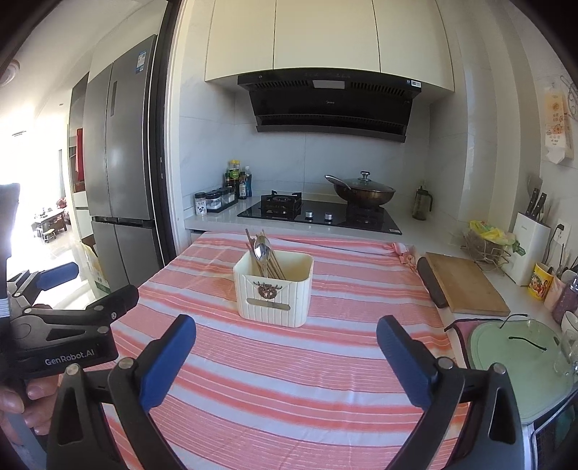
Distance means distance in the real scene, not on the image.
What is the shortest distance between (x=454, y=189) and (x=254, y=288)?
3.157ft

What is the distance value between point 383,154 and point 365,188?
46.4cm

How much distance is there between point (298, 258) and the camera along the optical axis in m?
0.533

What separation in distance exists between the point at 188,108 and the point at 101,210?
91.6cm

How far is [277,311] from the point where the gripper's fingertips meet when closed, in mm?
345

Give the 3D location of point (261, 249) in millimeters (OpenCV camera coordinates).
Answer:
(-57, -1, 520)

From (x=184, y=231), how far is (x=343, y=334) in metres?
0.876

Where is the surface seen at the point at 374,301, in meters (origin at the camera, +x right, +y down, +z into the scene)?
(0.239, 0.137, 0.548)

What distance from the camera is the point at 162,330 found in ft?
1.408

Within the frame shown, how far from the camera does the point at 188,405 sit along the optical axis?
278 millimetres

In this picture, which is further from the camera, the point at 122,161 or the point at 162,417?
the point at 122,161

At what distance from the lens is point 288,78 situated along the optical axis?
2.641 feet

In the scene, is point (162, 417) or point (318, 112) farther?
point (318, 112)

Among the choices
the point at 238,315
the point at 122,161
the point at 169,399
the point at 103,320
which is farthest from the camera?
the point at 122,161

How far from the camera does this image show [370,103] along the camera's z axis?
90.5 cm

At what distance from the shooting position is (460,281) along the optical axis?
19.08 inches

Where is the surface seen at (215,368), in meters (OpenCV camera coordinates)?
(-0.131, 0.222, 0.360)

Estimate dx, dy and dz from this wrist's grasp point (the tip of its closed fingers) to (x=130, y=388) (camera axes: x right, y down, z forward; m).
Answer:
(-0.058, 0.014, -0.075)

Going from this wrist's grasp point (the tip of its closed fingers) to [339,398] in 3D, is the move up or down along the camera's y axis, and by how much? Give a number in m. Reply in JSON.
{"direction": "down", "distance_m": 0.215}

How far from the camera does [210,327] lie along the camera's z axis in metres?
0.457

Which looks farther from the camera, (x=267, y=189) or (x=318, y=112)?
(x=267, y=189)

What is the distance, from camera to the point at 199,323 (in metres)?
0.467

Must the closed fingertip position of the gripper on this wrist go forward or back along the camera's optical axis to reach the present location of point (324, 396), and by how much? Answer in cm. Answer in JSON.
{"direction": "forward", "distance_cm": 18.4}

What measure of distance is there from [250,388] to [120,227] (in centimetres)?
127.2

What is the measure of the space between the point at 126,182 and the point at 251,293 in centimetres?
103.0

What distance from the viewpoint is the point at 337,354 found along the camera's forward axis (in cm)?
40.1

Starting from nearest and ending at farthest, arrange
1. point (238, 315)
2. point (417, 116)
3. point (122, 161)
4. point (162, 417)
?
point (162, 417) → point (238, 315) → point (122, 161) → point (417, 116)
